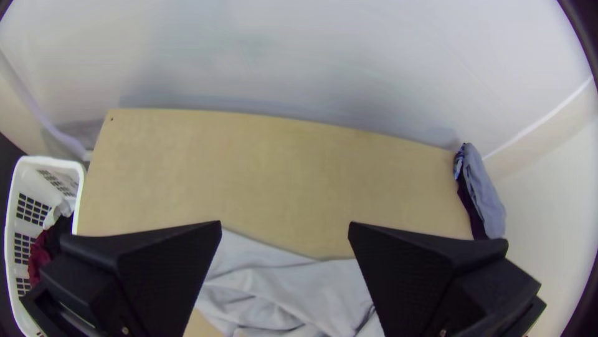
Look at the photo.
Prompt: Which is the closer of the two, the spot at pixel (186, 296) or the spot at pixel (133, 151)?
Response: the spot at pixel (186, 296)

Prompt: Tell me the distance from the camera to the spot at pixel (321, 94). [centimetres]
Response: 47.2 centimeters

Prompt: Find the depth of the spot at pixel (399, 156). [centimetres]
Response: 46.7 centimeters

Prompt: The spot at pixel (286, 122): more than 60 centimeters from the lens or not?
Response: no

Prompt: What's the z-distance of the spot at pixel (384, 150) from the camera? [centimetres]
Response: 46.2 centimeters

